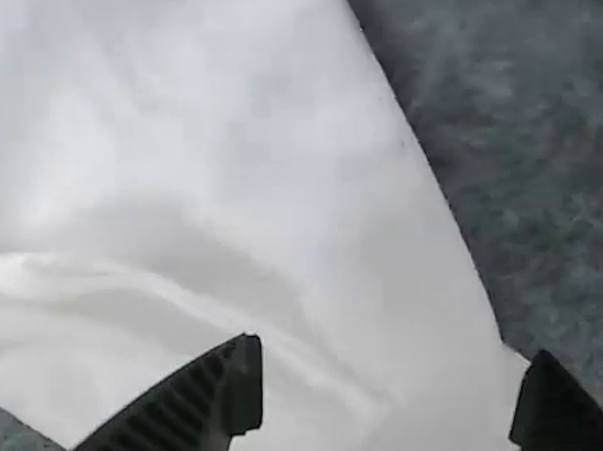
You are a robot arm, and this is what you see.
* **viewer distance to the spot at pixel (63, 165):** 15.9 cm.
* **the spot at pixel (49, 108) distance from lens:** 15.6 cm.
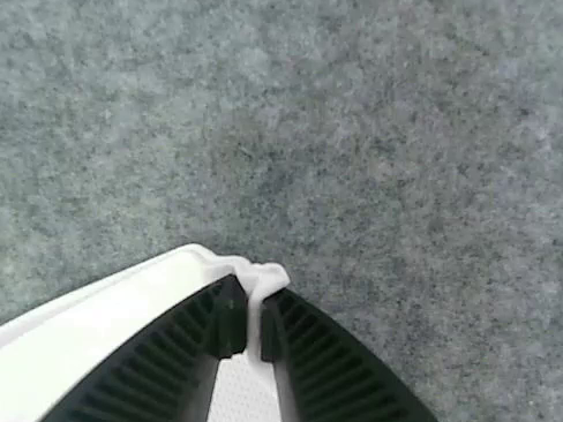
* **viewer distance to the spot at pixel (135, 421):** 8.8 cm.
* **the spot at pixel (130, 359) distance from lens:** 9.9 cm.
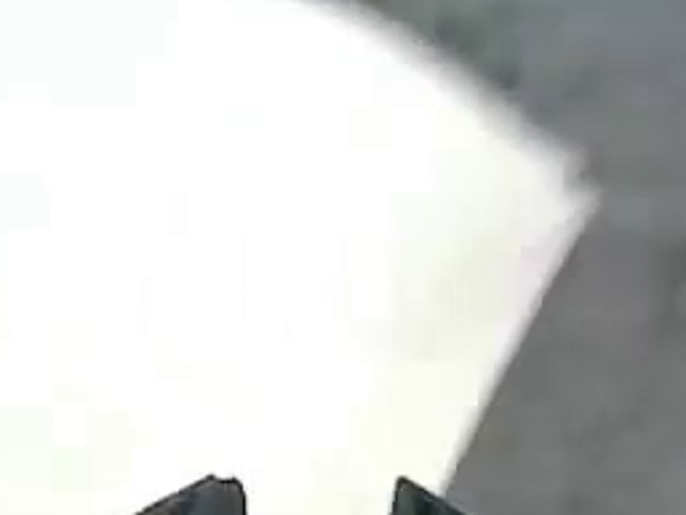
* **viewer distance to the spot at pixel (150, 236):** 22.4 cm.
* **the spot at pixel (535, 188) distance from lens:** 23.3 cm.
